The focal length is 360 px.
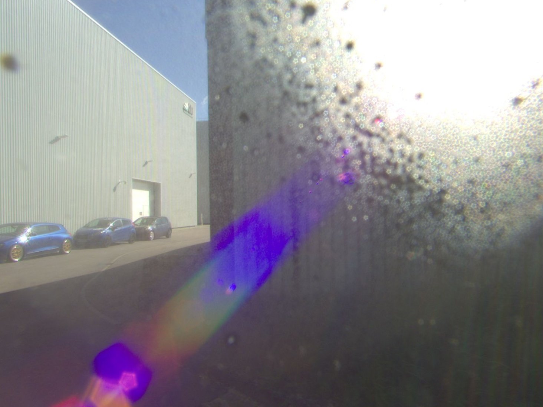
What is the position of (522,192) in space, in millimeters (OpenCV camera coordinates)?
(3339, -139, 4733)

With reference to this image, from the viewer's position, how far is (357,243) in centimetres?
502

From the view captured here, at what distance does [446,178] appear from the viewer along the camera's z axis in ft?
16.0

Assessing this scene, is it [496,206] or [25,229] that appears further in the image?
[25,229]

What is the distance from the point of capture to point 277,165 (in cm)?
524

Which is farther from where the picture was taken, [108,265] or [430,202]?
[108,265]

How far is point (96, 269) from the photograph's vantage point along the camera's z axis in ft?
37.6

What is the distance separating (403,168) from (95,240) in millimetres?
17183

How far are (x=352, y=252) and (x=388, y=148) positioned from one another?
1.48 m

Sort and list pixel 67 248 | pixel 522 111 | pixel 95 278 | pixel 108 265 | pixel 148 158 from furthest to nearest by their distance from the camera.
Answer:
pixel 148 158 > pixel 67 248 > pixel 108 265 > pixel 95 278 > pixel 522 111

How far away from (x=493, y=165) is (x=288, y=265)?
3066mm

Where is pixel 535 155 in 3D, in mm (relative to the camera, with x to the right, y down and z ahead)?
(3507, -618, 4711)

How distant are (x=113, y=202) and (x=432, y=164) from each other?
2652 centimetres

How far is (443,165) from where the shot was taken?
16.1 feet

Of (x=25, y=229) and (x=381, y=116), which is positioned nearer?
(x=381, y=116)

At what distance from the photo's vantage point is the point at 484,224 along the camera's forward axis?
190 inches

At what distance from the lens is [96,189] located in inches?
1007

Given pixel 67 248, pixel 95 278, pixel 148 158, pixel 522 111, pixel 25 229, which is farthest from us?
pixel 148 158

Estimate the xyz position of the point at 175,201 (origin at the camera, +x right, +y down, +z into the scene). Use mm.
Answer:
(-9919, -235, 38283)

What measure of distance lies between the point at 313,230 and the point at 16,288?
7111mm

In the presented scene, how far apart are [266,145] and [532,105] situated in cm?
360

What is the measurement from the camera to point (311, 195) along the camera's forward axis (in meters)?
5.15

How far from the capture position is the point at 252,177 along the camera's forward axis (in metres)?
5.31
